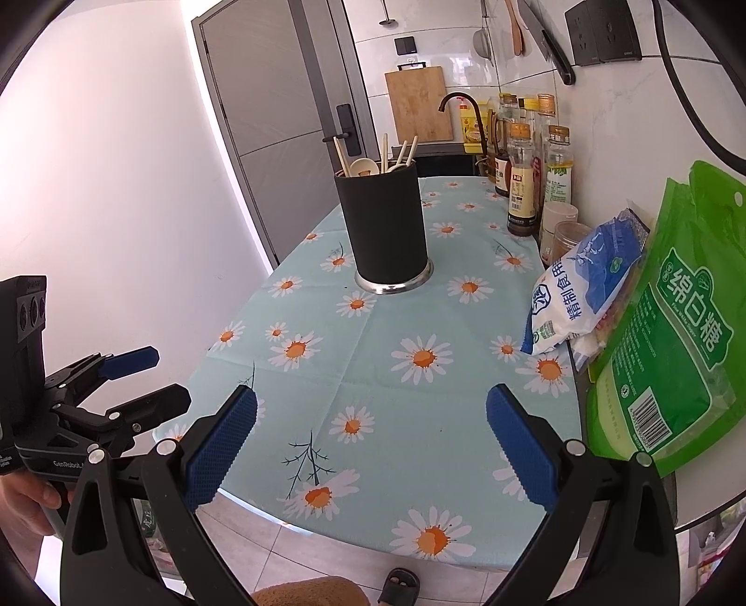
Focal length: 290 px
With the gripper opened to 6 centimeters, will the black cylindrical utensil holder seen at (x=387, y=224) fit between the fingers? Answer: No.
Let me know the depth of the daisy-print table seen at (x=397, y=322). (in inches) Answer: About 13.7 inches.
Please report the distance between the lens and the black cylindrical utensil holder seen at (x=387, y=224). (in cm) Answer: About 34.1 centimeters.
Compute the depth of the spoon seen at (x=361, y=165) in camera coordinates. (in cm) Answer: About 37.1 centimeters.
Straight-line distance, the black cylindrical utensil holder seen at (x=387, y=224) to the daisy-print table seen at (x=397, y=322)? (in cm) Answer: About 12.1 centimeters.
